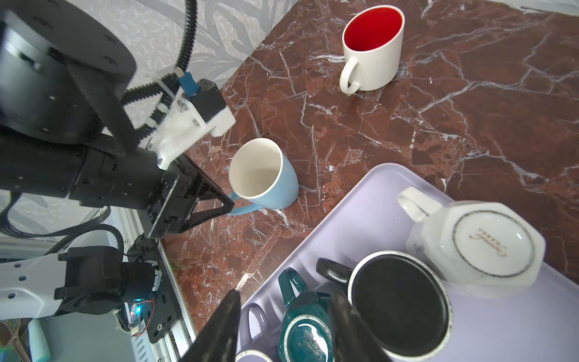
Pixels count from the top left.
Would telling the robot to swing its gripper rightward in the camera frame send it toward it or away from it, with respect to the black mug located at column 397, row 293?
toward it
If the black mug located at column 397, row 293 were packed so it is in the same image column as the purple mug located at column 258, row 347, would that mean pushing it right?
no
